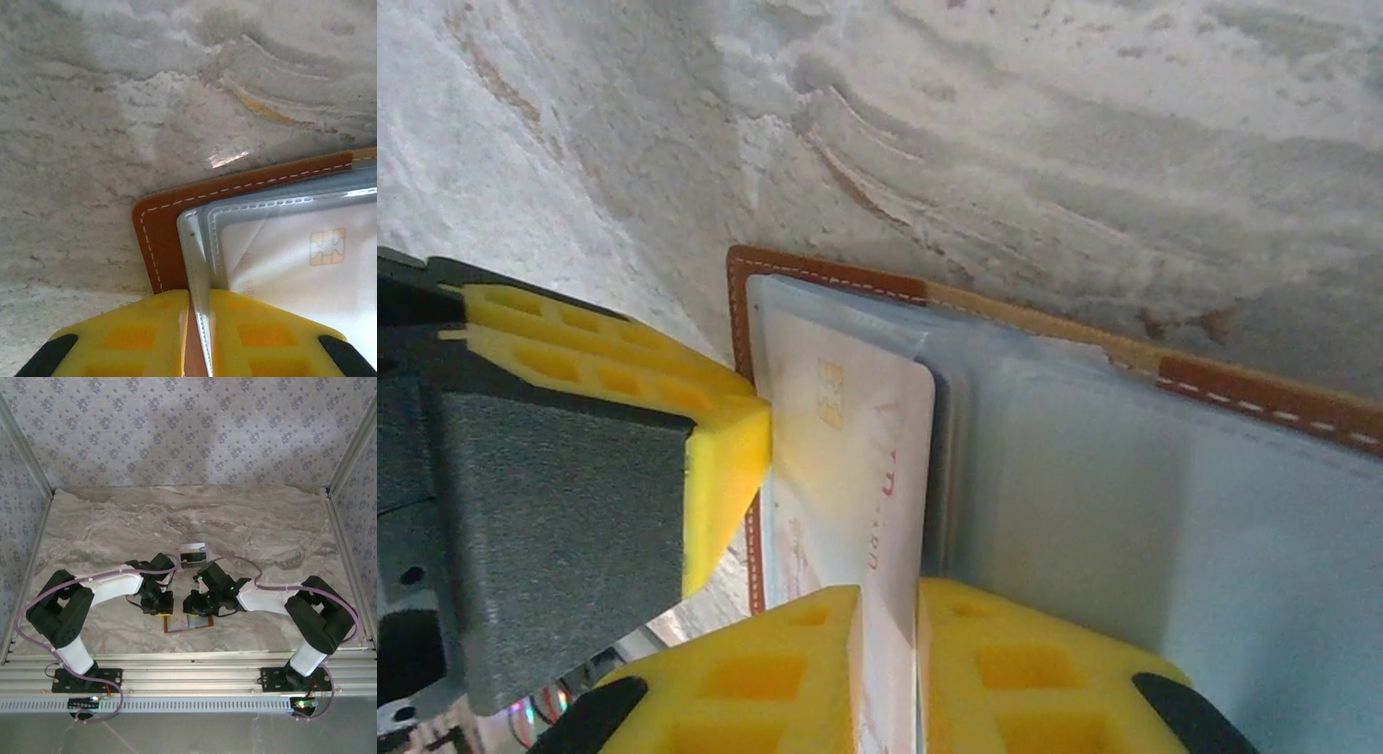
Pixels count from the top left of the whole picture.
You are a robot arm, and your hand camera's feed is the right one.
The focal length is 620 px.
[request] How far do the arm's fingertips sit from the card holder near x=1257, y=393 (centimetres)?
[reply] around 5.9 cm
